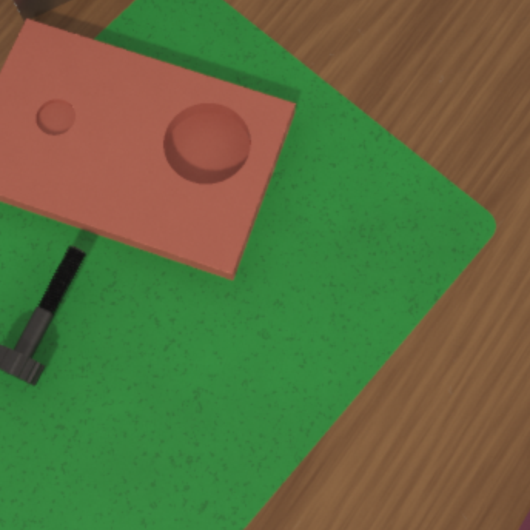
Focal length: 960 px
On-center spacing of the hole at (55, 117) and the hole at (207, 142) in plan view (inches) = 3.1
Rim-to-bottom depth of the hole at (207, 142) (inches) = 0.5
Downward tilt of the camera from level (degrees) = 75
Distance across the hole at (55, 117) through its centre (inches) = 0.8
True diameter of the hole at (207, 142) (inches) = 1.7
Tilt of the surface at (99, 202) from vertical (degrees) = 90
